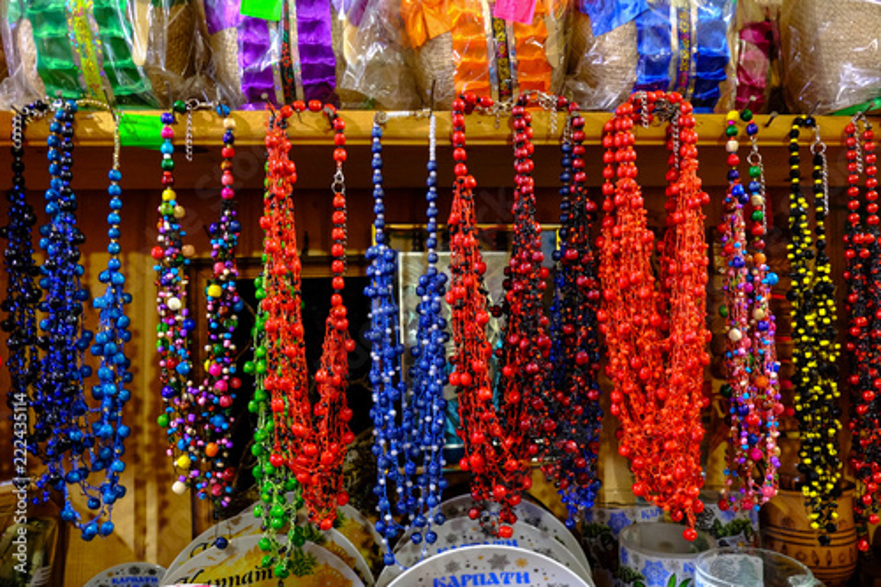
At its longest, the blue beaded necklace at (390, 390) measures roughly 30.4 cm.
From the image, the width of the blue beaded necklace at (390, 390) is estimated at 4.8 cm.
